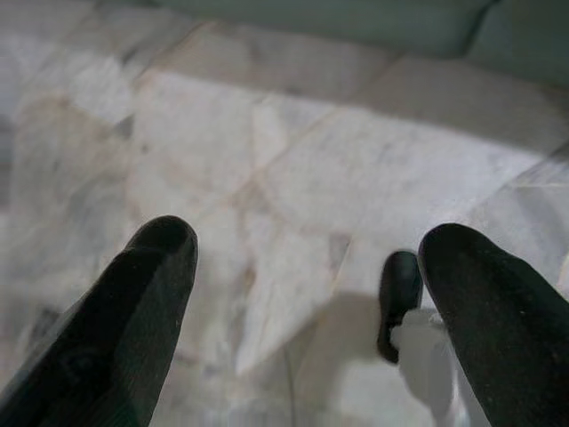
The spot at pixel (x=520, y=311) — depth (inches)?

2.6 inches

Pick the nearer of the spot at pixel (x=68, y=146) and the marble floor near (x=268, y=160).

the marble floor near (x=268, y=160)

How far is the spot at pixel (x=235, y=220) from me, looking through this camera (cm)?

72.6 centimeters

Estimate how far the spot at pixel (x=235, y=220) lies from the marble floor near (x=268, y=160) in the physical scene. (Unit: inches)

5.3 inches

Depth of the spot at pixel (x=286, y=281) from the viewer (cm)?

69.7 centimeters

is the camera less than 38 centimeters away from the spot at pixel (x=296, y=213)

no

